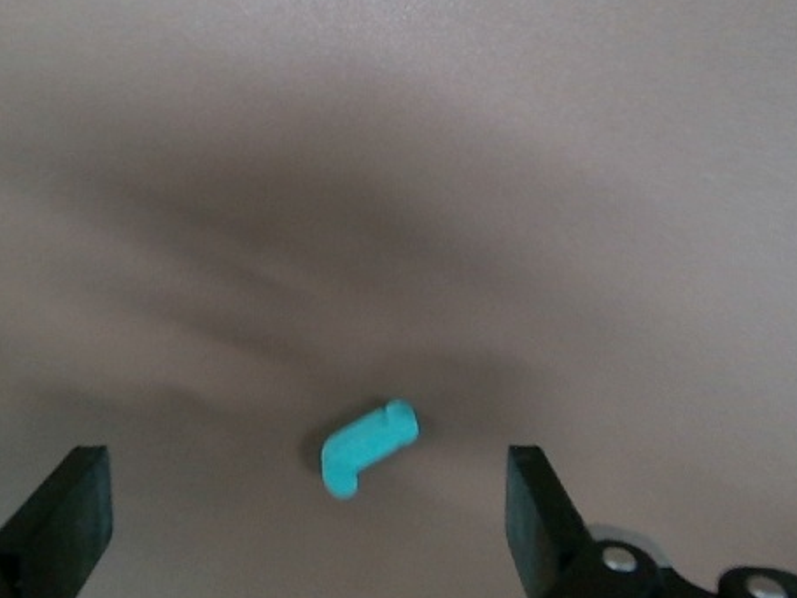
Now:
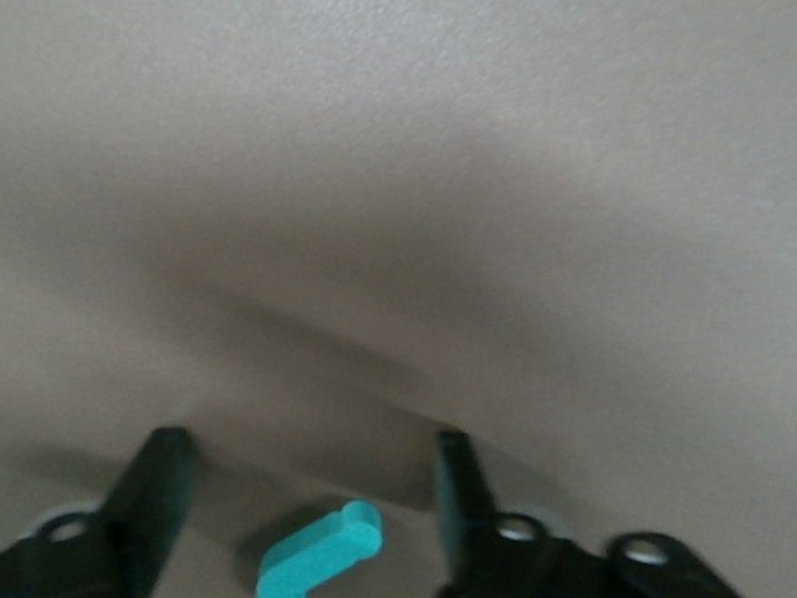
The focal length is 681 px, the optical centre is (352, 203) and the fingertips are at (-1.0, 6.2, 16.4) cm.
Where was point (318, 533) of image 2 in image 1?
[367, 422]
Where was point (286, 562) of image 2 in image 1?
[343, 444]
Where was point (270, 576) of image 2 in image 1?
[332, 455]
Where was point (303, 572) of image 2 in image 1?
[357, 453]
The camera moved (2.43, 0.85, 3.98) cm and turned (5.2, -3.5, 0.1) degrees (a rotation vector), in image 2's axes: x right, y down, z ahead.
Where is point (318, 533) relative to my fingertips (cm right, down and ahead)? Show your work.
Match in image 1: (367, 422)
Lens distortion: small
Corrected for the turn = (367, 422) rotated by (-5.2, 3.5, -0.1) degrees = (410, 493)
Shift in x = 410 - 318 = 92 px
Pixels from centre = 410 - 352 = 58 px
Depth = (focal length · move right - pixels from centre · move ahead) / shift = (681 · 2.43 - 58 · 3.98) / 92 = (1654.83 - 230.84) / 92 = 1423.99 / 92 = 15.5 cm
Right of the camera = (x - centre x) · depth / focal length = (318 - 352) · 15.5 / 681 = -0.8 cm
Down from the camera = (y - centre y) · depth / focal length = (533 - 203) · 15.5 / 681 = 7.5 cm
From the fingertips = (right, down, depth) - fingertips = (-0.8, 7.5, 15.5) - (-1.0, 6.2, 16.4) = (0.2, 1.3, -0.9) cm
Between the fingers? maybe
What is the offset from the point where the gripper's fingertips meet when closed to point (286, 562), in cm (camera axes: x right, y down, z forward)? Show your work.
Match in image 1: (343, 444)
Lens distortion: small
Corrected for the turn = (343, 444) rotated by (-5.2, 3.5, -0.1) degrees = (386, 516)
Shift in x = 386 - 286 = 100 px
Pixels from centre = 386 - 352 = 34 px
Depth = (focal length · move right - pixels from centre · move ahead) / shift = (681 · 2.43 - 34 · 3.98) / 100 = (1654.83 - 135.32) / 100 = 1519.51 / 100 = 15.2 cm
Right of the camera = (x - centre x) · depth / focal length = (286 - 352) · 15.2 / 681 = -1.5 cm
Down from the camera = (y - centre y) · depth / focal length = (562 - 203) · 15.2 / 681 = 8.0 cm
From the fingertips = (right, down, depth) - fingertips = (-1.5, 8.0, 15.2) - (-1.0, 6.2, 16.4) = (-0.5, 1.8, -1.2) cm
Between the fingers? maybe
